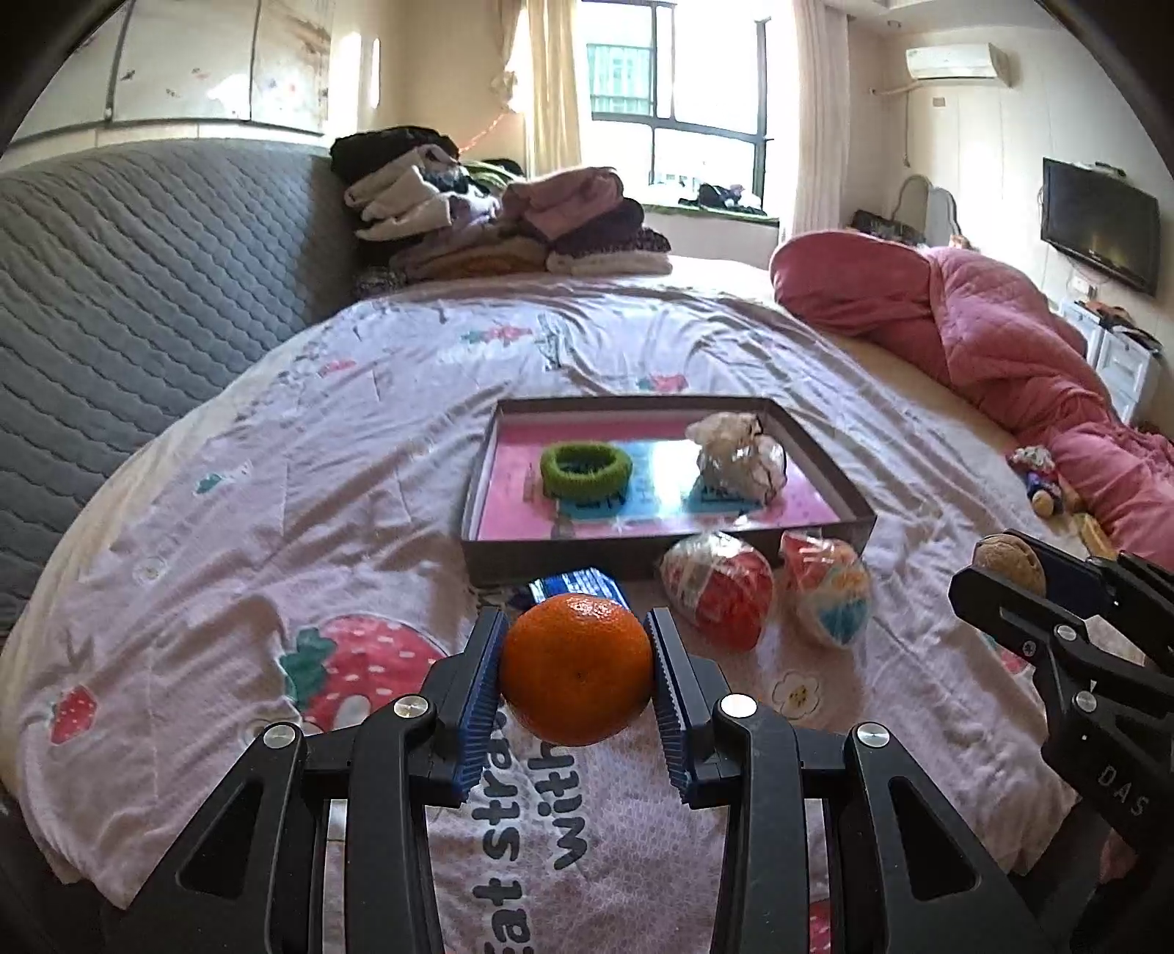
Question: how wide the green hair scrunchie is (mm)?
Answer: 72 millimetres

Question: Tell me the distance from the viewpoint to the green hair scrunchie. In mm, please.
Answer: 350 millimetres

